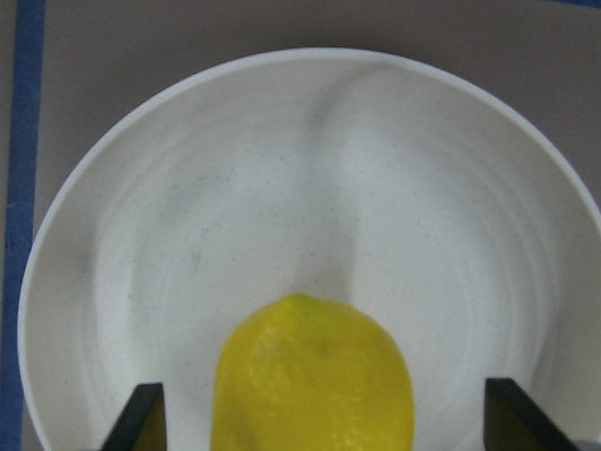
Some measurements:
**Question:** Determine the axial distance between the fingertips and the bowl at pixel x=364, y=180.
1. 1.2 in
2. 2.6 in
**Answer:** 1

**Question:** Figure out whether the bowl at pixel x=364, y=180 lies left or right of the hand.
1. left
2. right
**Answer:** 2

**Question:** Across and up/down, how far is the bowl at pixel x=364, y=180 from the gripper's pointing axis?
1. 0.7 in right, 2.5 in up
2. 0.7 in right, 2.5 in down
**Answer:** 1

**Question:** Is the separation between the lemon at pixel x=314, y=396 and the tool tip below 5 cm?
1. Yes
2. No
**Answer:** 1

